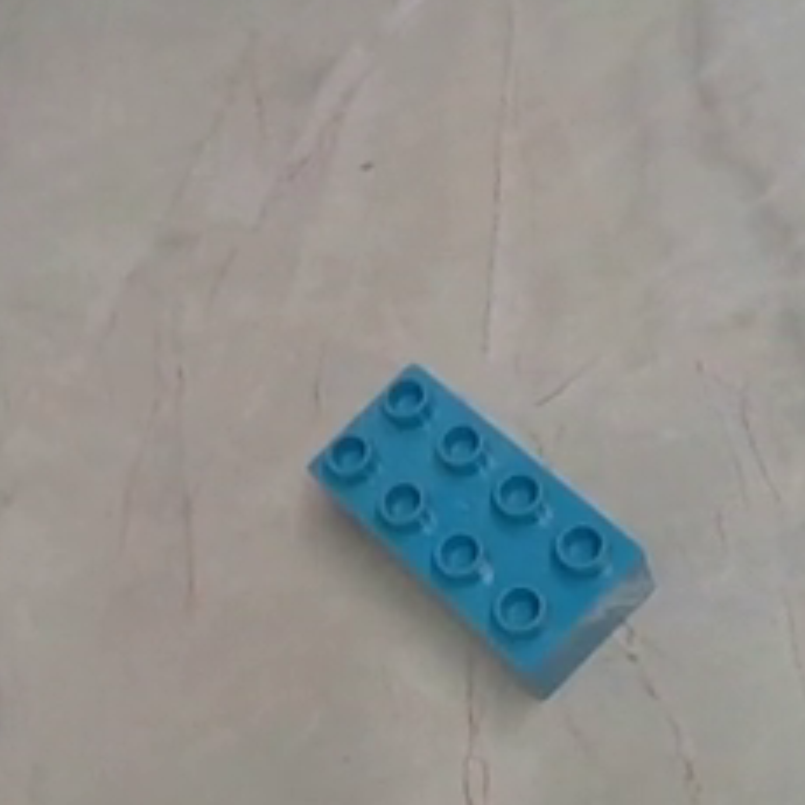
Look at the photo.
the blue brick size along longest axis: 0.066 m
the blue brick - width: 0.032 m
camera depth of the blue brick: 0.262 m
